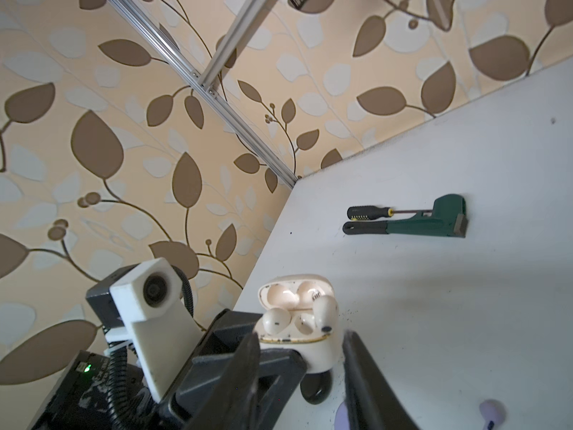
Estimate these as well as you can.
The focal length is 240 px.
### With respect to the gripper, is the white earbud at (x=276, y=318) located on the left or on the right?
Left.

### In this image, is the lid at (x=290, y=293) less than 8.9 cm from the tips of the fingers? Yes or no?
Yes.

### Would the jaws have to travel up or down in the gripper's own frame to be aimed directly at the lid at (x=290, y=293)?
Down.

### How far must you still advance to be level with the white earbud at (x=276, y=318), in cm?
4.3 cm.

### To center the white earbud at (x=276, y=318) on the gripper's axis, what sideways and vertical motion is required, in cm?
1.4 cm to the left, then 3.5 cm down.

